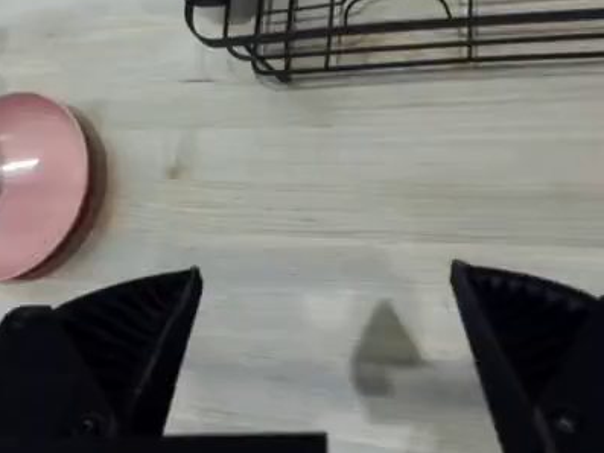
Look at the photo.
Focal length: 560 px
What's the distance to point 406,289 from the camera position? 40.6 cm
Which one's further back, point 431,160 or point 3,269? point 3,269
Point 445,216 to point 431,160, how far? 4.5 cm
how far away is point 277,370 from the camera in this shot 42.2 cm
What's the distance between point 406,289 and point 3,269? 35.4 cm
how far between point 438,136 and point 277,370 21.6 cm
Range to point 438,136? 42.1 cm
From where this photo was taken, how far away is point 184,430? 43.4 cm
